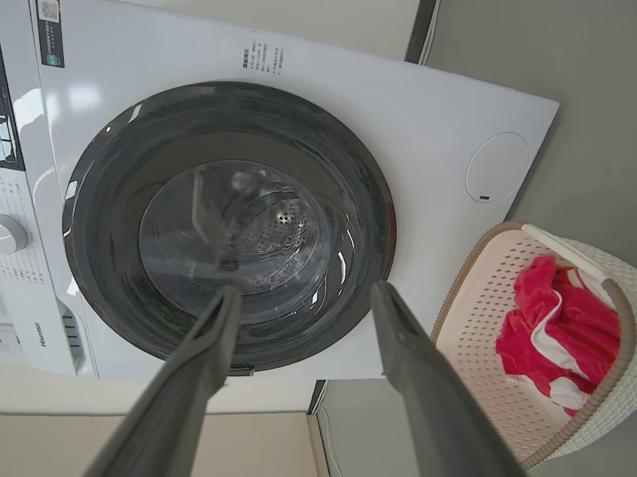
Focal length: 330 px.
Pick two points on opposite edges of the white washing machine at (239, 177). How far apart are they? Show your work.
Actual size ≈ 53.9 cm
Endpoints: (239, 26), (239, 375)
Size in the image = 375 − 26 = 349 px
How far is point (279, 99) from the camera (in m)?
0.386
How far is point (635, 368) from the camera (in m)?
0.260
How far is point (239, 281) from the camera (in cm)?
57.2
